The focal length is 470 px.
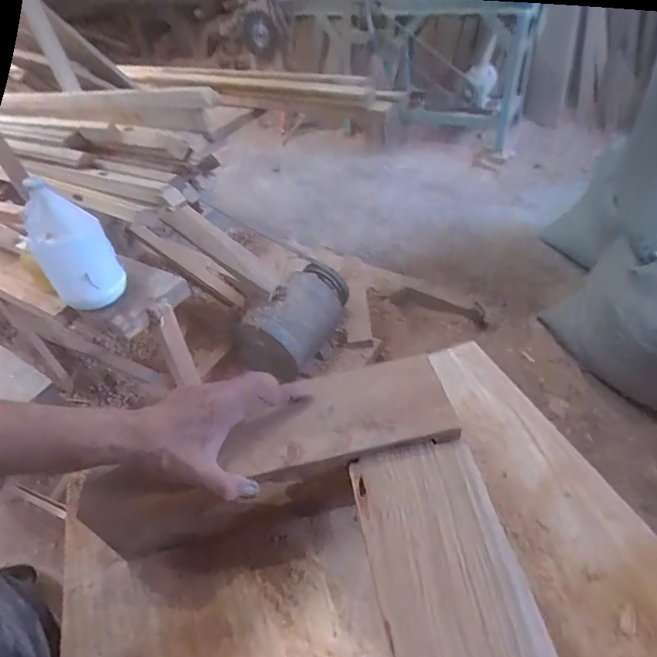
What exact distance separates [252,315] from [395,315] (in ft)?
1.925

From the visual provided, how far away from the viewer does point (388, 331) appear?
1.788m

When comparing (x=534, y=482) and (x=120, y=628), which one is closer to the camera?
(x=120, y=628)

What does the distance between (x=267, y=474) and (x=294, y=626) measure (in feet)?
0.448

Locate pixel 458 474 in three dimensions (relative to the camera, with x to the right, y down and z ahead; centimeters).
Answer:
(11.3, 12.8, 40.6)

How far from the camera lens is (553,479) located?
1.598 feet

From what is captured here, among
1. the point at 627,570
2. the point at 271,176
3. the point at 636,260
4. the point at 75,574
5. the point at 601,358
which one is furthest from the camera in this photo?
the point at 271,176

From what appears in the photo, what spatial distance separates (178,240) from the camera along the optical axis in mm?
1708

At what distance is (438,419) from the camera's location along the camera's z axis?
17.13 inches

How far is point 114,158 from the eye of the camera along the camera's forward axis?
1269 mm

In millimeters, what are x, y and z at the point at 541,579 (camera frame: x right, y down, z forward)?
(190, 224, 415)

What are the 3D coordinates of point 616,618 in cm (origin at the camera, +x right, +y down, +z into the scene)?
(24.0, 24.2, 38.8)

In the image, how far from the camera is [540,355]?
5.336 feet

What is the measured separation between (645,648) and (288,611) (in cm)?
29.7

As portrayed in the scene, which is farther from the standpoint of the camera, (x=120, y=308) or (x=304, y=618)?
(x=120, y=308)

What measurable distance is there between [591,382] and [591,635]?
49.27 inches

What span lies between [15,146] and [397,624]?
1.531 m

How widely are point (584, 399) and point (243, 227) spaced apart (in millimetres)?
1430

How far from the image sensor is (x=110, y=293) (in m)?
1.039

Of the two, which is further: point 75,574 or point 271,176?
point 271,176

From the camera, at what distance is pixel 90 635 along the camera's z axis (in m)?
0.436

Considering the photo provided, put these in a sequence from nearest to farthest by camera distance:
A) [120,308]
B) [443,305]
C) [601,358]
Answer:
[120,308]
[601,358]
[443,305]

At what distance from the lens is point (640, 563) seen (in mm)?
408
